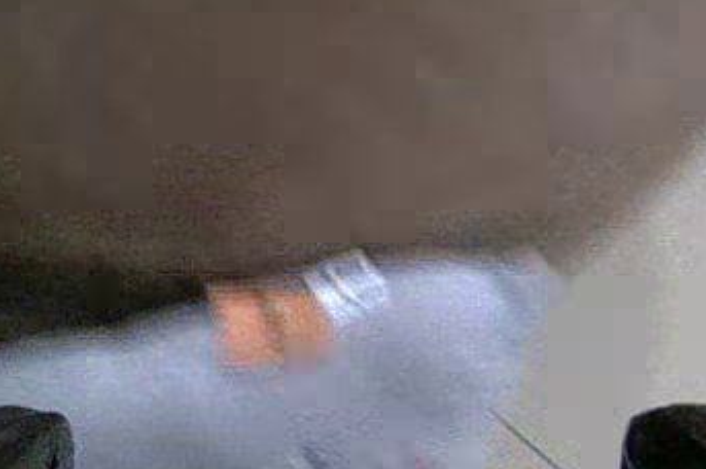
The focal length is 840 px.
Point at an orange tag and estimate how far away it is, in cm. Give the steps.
Location: (272, 323)
Edge pixels: (222, 328), (323, 312)
Apparent size = sqrt((323 - 222)^2 + (328 - 312)^2) = 102 px
Real size: about 4.7 cm
Distance from the camera = focal length * real size / apparent size = 840 * 4.7 / 102 = 38.7 cm
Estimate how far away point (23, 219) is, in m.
0.395
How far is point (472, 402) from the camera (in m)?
0.396
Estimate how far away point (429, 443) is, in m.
0.395
